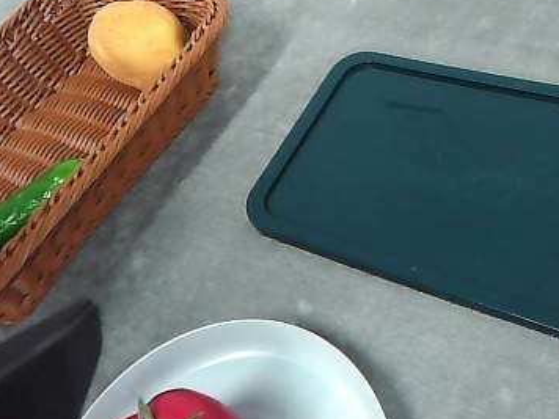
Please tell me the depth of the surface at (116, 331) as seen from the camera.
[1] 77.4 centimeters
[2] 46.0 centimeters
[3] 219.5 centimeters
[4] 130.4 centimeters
2
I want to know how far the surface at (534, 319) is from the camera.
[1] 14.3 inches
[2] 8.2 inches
1
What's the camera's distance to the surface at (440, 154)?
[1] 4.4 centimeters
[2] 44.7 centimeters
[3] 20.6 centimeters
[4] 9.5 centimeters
2
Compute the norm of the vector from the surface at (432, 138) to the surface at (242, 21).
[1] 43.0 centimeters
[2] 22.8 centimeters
2
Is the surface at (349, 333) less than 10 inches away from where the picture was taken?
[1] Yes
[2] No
2
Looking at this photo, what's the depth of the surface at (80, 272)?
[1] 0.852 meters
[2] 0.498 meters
2
